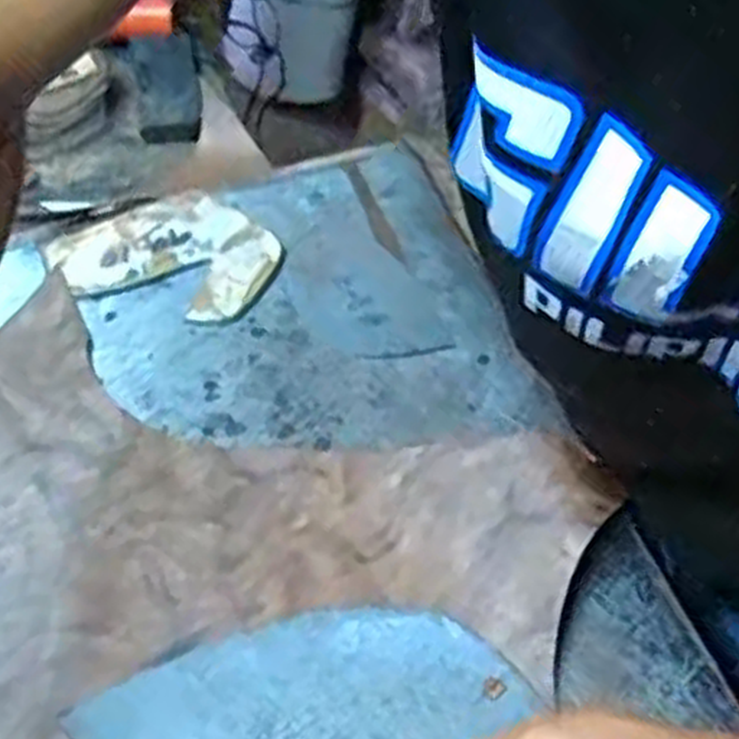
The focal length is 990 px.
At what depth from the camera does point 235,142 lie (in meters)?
0.741

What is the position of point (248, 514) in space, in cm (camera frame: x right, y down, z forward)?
(-6.2, 7.5, 51.2)

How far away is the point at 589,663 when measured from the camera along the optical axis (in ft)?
1.488

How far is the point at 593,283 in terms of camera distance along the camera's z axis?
1.014 ft

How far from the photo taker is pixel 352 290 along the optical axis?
24.44 inches

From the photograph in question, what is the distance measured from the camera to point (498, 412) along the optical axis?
21.54 inches

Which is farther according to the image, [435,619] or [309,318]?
[309,318]

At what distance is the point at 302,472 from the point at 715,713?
0.232m

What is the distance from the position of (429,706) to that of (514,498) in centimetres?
10.9

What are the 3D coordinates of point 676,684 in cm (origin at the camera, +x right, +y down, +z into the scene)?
(13.8, 14.2, 44.3)

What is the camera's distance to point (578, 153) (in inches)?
11.25

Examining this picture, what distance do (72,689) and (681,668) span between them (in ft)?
0.907

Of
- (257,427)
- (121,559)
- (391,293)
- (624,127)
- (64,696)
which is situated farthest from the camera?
(391,293)

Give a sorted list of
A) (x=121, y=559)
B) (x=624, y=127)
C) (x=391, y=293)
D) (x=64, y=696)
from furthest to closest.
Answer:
1. (x=391, y=293)
2. (x=121, y=559)
3. (x=64, y=696)
4. (x=624, y=127)

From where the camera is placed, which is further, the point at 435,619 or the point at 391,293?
the point at 391,293

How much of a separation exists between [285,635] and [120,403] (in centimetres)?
18.0

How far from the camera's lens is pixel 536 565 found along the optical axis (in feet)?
1.537

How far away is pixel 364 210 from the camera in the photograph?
663 millimetres

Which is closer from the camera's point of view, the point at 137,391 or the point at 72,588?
the point at 72,588

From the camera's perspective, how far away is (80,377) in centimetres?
58.0

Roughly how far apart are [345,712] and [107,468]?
0.613 ft

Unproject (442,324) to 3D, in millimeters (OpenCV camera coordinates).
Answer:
(44, -27, 597)

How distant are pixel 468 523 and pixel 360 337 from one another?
0.498 feet
